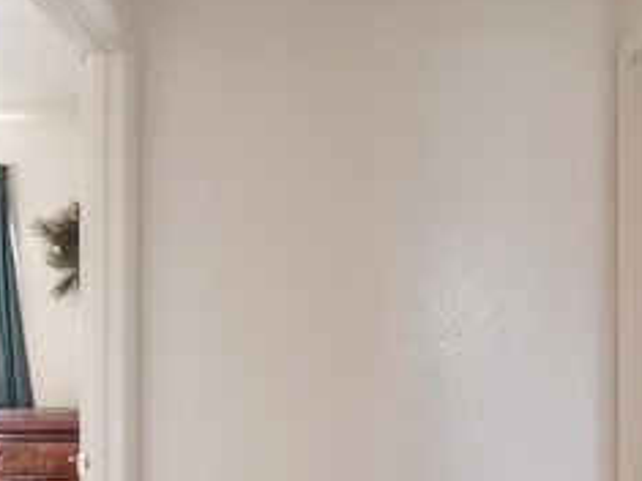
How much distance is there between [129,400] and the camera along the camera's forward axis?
251 cm

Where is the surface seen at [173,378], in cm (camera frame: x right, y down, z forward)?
(-42, 41, 263)

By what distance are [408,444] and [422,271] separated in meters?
0.51

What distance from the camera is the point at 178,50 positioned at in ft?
9.06

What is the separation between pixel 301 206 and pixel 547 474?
106cm

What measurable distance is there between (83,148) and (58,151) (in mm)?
2818

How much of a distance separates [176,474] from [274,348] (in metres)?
0.46

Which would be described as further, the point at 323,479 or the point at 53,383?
the point at 53,383

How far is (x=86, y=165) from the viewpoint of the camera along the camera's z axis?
256 cm

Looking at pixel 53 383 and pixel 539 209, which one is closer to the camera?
pixel 539 209

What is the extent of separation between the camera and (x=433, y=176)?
2.67m

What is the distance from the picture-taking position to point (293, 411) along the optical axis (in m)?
2.60

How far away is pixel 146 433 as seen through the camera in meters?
2.60

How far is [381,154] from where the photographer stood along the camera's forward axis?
2685 mm

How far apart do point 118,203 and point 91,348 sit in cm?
40

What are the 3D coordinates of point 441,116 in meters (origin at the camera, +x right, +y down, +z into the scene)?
(0.36, -0.35, 2.69)

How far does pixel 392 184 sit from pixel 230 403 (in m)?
0.79

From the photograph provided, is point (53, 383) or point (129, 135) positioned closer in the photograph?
point (129, 135)

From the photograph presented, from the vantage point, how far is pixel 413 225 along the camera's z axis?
265 centimetres

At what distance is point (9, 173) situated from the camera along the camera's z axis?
5252 millimetres

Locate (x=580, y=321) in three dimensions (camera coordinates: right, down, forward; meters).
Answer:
(0.77, 0.24, 2.59)
